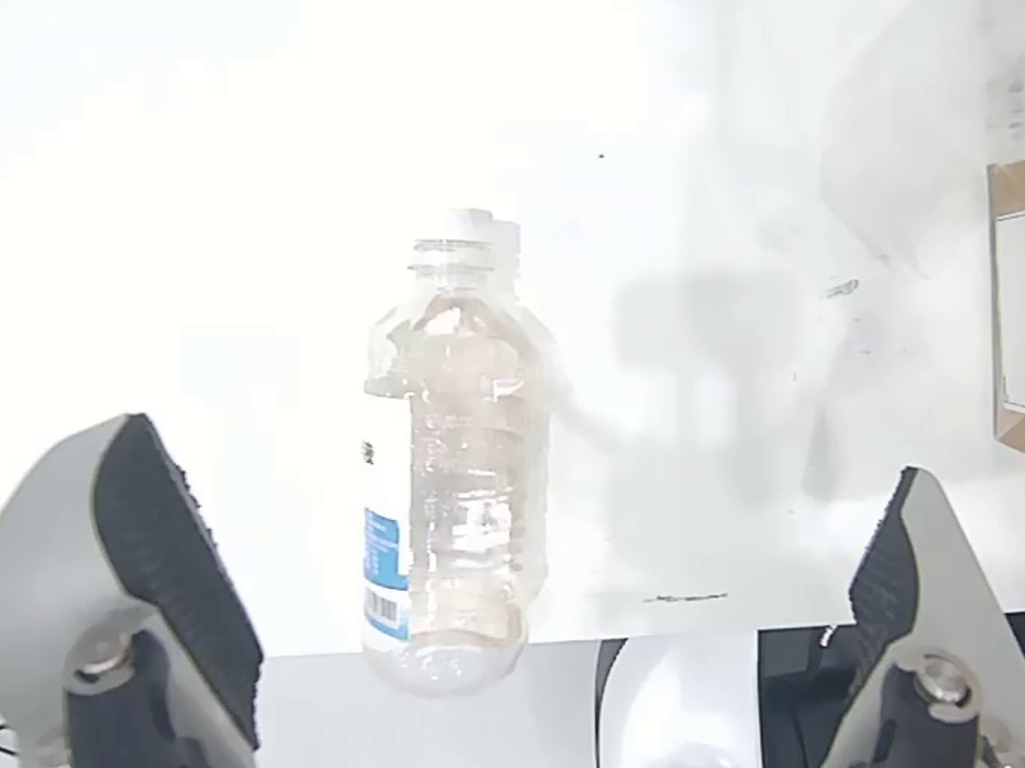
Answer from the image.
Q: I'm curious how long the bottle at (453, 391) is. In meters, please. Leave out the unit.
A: 0.190
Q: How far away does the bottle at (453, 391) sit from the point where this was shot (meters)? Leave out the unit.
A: 0.269
